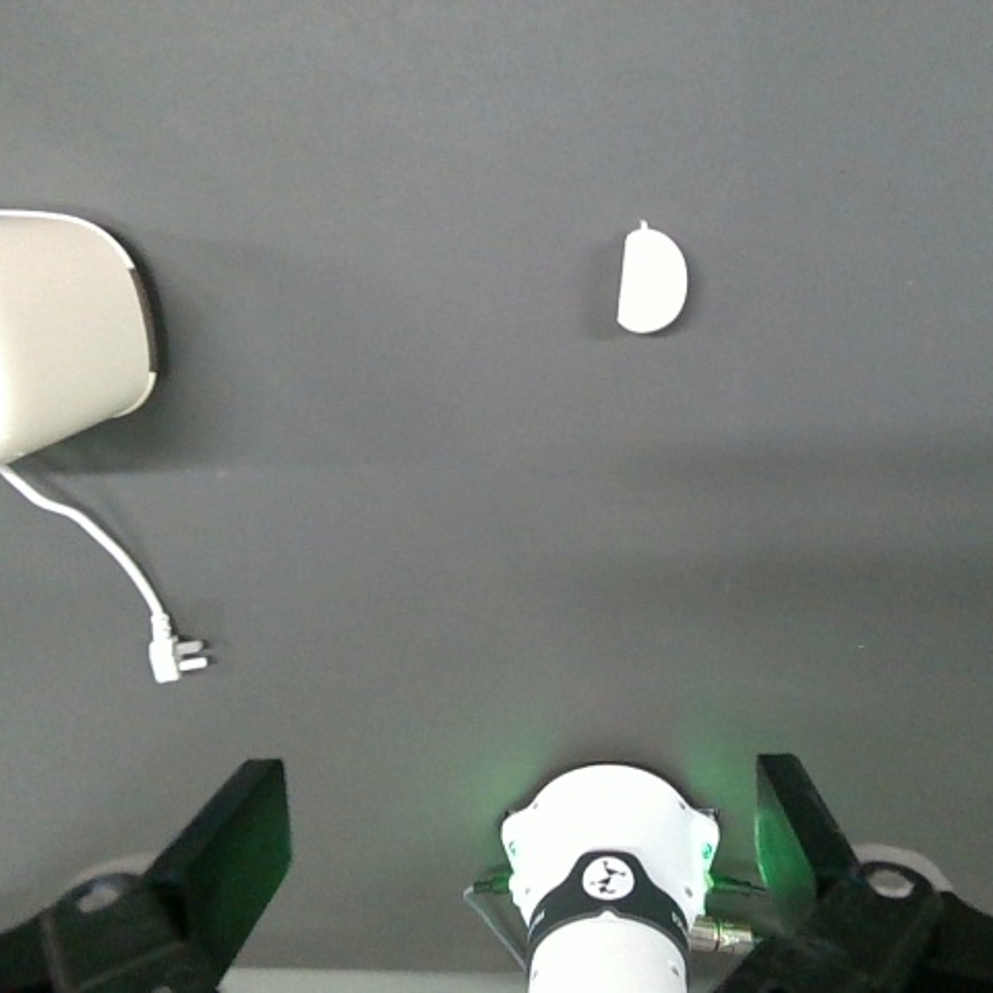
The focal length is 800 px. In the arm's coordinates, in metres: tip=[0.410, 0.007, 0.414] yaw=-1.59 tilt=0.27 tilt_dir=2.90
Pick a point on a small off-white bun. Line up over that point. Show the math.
Small off-white bun: at (648, 280)
Where the gripper would land: (596, 385)
Error right in the picture ~ 0.035 m
Error up in the picture ~ 0.074 m
Picture right, in the arm's axes = (cos(yaw), sin(yaw)) = (cos(-1.59), sin(-1.59)) = (-0.019, -1.000)
Picture up, in the arm's axes = (-sin(yaw), cos(yaw)) = (1.000, -0.019)
Move = error right * picture right + error up * picture up = 0.035 * (-0.019, -1.000) + 0.074 * (1.000, -0.019) = (0.073, -0.036) m
Target = tip + move = (0.410, 0.007) + (0.073, -0.036) = (0.483, -0.029) m
Distance to move = sqrt(0.073**2 + (-0.036)**2) = 0.081 m
Lined up before the move (within 0.02 m)? 0.081 >= 0.02, so no
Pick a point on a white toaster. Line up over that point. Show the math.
White toaster: at (23, 334)
Where the gripper would land: (596, 385)
Error right in the picture ~ -0.302 m
Error up in the picture ~ 0.059 m
Picture right, in the arm's axes = (cos(yaw), sin(yaw)) = (cos(-1.59), sin(-1.59)) = (-0.019, -1.000)
Picture up, in the arm's axes = (-sin(yaw), cos(yaw)) = (1.000, -0.019)
Move = error right * picture right + error up * picture up = -0.302 * (-0.019, -1.000) + 0.059 * (1.000, -0.019) = (0.065, 0.301) m
Target = tip + move = (0.410, 0.007) + (0.065, 0.301) = (0.475, 0.308) m
Distance to move = sqrt(0.065**2 + 0.301**2) = 0.308 m
Lined up before the move (within 0.02 m)? 0.308 >= 0.02, so no
